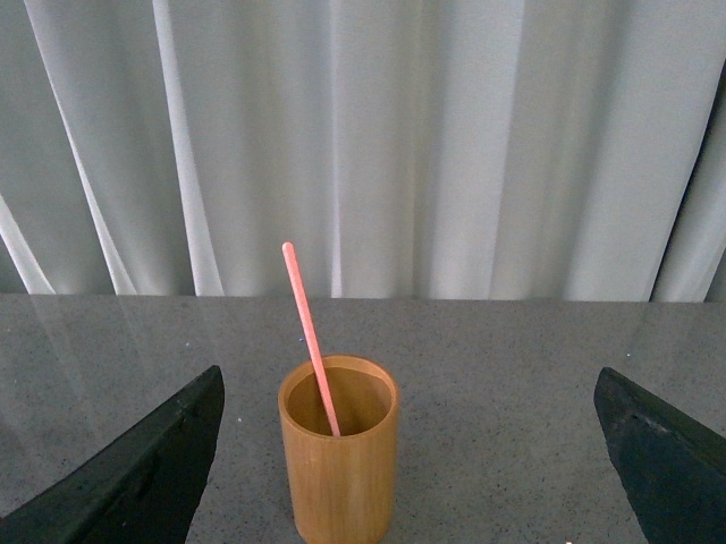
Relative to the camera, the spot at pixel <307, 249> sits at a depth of 64.6cm.
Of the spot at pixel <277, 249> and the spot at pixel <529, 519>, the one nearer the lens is the spot at pixel <529, 519>.
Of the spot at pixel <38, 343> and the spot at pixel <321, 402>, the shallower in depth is the spot at pixel <321, 402>.
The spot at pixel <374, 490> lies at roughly 31.0cm from the camera.
